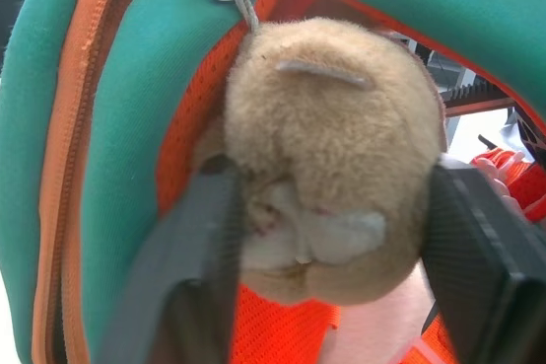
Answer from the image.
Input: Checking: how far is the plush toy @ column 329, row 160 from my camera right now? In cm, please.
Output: 7.8 cm.
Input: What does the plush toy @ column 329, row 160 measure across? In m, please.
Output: I'd estimate 0.051 m.
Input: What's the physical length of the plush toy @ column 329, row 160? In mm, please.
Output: It's about 71 mm long.
